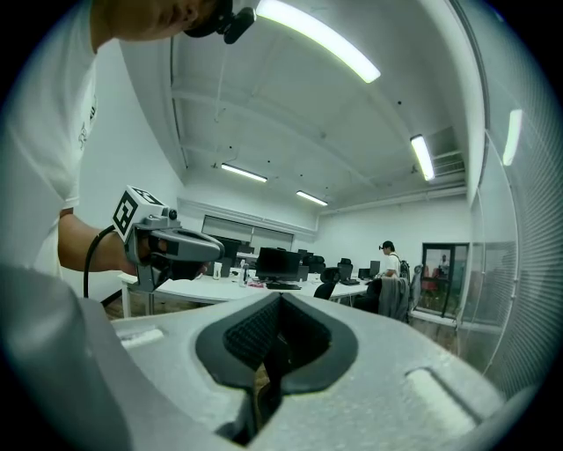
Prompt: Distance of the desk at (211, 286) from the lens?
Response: About 1.24m from the camera.

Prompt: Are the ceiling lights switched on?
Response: Yes, the ceiling lights are on.

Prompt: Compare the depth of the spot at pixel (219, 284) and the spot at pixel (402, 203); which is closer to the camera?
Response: The spot at pixel (219, 284) is closer to the camera.

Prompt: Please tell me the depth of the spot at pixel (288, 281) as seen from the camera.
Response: Maybe 2.02m.

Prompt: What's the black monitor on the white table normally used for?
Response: Displaying a computer's screen

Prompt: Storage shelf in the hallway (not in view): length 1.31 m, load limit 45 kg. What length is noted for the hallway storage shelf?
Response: The hallway storage shelf is noted as 1.31 m long.

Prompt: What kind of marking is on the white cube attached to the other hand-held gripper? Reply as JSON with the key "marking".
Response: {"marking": "black and white square fiducial tag"}

